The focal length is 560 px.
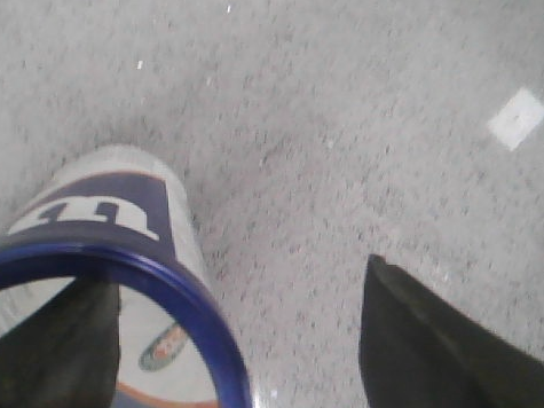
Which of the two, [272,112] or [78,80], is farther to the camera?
[272,112]

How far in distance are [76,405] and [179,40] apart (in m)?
0.30

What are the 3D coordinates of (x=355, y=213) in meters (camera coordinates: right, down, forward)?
(0.053, 0.006, 0.364)

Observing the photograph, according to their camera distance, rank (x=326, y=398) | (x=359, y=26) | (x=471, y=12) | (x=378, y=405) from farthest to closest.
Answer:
(x=471, y=12) → (x=359, y=26) → (x=326, y=398) → (x=378, y=405)

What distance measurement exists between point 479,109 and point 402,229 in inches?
4.39

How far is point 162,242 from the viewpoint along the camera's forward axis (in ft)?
0.44

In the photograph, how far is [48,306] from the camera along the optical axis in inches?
3.80

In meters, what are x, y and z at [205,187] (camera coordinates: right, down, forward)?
(-0.041, -0.010, 0.342)

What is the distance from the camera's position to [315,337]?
0.34 metres

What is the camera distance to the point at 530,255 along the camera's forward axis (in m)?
0.39

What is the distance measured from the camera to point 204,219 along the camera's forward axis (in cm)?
33.8

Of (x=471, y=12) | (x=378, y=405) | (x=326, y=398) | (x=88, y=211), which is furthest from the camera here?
(x=471, y=12)

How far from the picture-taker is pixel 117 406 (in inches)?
5.52

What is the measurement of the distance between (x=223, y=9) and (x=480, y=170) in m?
0.21

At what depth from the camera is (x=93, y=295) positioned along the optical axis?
0.347 feet

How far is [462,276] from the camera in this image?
37.3 centimetres

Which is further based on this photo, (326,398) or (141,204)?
(326,398)

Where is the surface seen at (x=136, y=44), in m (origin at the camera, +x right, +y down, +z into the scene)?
(-0.087, -0.102, 0.352)

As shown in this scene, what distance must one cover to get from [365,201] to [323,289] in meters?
0.07

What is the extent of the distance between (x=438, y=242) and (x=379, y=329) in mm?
277

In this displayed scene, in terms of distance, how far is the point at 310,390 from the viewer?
13.04 inches

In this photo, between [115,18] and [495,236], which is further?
[495,236]

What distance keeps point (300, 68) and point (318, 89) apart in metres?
0.02
